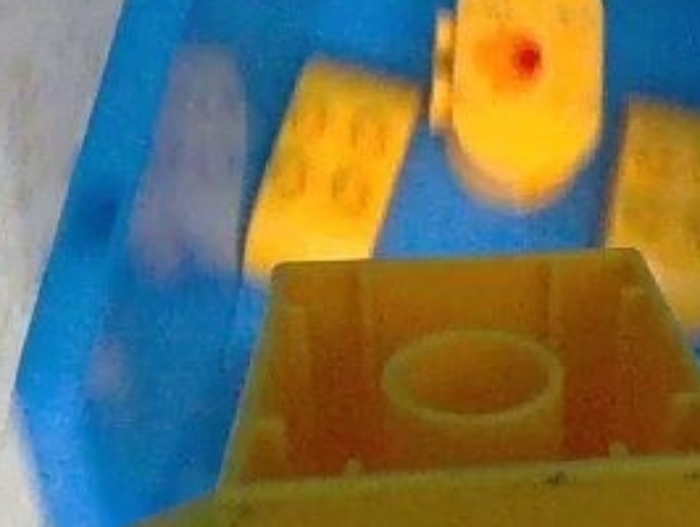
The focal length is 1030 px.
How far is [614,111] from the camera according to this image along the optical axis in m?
0.284

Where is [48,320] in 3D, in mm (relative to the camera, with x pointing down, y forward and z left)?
(9, 172, 48)

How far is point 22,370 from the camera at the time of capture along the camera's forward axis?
0.171m

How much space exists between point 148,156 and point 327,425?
0.097 meters

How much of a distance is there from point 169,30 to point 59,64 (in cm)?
12.8

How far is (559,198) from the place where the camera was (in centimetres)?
28.1

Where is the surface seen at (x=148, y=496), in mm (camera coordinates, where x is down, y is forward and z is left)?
(48, 225, 41)

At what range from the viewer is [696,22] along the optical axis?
0.944ft

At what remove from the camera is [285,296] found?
0.282 feet

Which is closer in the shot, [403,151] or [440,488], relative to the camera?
[440,488]

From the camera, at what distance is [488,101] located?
0.253 meters

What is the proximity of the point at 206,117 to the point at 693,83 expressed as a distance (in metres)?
0.149

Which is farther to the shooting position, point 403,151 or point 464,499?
point 403,151

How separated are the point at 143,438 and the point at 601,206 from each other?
138 mm

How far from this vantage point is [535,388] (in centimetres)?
8.2

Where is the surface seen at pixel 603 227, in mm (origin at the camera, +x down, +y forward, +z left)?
(-9, 268, -68)

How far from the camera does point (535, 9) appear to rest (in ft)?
0.834

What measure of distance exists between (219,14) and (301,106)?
0.068 meters

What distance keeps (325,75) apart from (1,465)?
13.1 cm

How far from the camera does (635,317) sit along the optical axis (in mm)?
85
